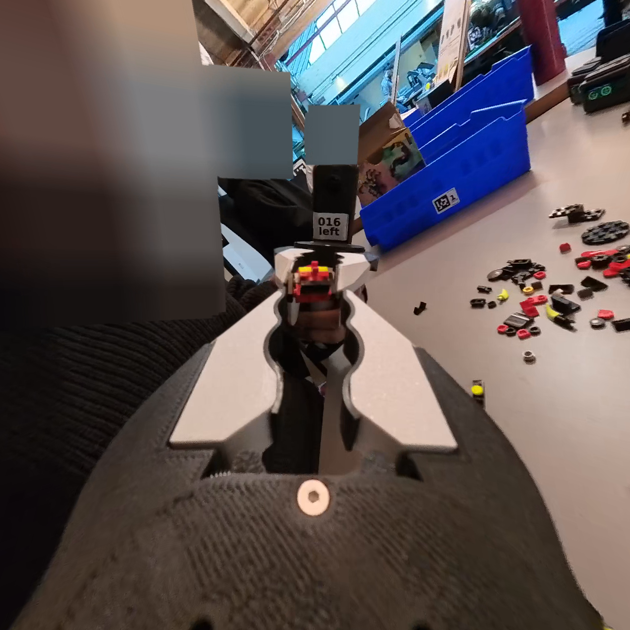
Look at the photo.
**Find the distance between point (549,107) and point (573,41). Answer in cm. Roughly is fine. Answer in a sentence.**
The real-world distance between point (549,107) and point (573,41) is approximately 368 cm.

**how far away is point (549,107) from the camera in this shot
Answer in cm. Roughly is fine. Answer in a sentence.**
Seen from the camera, point (549,107) lies at a depth of 61 cm.

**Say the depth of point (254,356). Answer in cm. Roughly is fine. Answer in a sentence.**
Point (254,356) is at a depth of 9 cm.

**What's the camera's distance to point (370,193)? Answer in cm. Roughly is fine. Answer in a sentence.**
The photo places point (370,193) at a depth of 56 cm.

